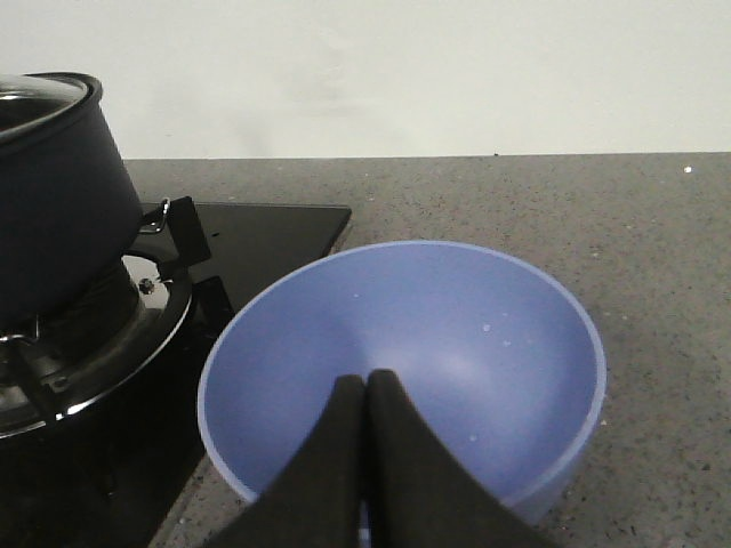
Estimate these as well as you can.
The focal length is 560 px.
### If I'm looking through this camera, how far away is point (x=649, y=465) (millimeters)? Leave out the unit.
236

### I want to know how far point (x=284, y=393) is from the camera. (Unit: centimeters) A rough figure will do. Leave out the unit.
26

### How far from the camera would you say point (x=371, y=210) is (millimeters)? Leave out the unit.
451

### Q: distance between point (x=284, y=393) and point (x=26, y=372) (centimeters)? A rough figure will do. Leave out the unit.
13

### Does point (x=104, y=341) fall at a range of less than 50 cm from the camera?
yes

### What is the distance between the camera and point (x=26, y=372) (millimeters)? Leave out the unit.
276

